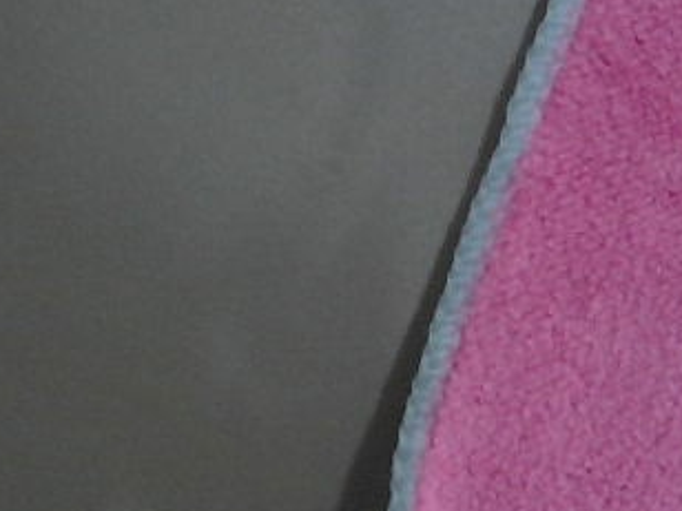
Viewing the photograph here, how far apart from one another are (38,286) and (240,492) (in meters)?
0.045

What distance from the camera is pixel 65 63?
0.148 m

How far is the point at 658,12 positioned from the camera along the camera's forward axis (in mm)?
174

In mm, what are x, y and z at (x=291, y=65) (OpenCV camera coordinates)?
(-8, -29, 158)

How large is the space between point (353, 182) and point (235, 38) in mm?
29

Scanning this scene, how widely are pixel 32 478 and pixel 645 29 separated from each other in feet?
0.402

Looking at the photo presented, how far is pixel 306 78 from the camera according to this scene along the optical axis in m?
0.159

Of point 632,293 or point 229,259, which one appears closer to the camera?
point 229,259

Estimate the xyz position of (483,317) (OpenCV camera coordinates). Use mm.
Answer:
(24, 10, 171)

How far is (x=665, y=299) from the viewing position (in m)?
0.180

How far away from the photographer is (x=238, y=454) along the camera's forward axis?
0.162m

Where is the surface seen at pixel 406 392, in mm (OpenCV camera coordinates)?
(11, 23, 170)

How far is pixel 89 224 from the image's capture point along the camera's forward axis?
0.496ft

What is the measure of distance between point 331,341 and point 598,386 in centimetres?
4.9

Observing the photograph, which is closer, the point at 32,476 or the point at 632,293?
the point at 32,476

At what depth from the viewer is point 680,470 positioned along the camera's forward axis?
0.605 ft

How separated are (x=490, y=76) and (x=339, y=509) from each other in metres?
0.075

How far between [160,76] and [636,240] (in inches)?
3.36

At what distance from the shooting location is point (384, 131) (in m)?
0.164

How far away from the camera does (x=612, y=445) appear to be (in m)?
0.180
